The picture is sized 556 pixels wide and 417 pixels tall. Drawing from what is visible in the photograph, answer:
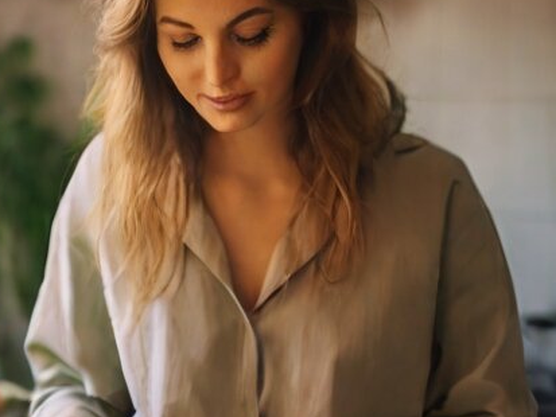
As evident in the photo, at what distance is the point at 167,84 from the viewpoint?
5.86 ft

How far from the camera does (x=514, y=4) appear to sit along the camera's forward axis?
11.2 ft

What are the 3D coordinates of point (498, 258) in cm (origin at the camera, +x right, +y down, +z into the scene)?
(26, 6, 174)

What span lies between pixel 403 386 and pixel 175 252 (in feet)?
1.00

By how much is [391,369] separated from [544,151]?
5.94ft

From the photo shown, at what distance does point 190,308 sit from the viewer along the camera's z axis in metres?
1.71

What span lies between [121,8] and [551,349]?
178cm

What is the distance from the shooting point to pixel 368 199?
174 centimetres

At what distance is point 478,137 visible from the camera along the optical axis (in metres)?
3.41

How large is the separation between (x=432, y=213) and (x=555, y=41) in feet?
5.79

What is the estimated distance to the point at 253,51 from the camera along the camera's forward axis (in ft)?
5.33

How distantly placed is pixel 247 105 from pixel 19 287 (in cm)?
178

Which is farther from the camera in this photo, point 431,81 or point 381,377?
point 431,81

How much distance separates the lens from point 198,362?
1692 millimetres

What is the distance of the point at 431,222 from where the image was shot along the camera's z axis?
5.67 ft

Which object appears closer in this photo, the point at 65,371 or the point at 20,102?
the point at 65,371

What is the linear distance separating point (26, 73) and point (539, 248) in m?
1.25

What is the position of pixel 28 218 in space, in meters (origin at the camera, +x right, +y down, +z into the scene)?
(-0.55, 0.02, 3.29)

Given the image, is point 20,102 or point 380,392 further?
point 20,102

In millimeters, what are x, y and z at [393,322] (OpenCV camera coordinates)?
(130, 128, 1684)

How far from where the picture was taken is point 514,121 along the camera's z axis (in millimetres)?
3406
